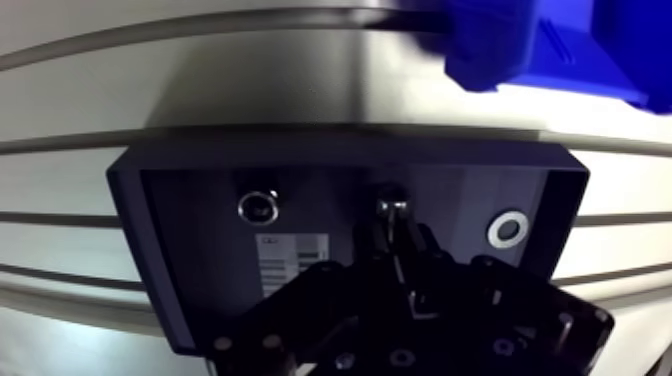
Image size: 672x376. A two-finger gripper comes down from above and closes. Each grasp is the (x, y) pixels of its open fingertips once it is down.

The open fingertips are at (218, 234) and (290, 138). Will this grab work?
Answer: No

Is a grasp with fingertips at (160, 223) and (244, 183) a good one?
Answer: No

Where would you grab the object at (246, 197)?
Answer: [[219, 184], [302, 210]]

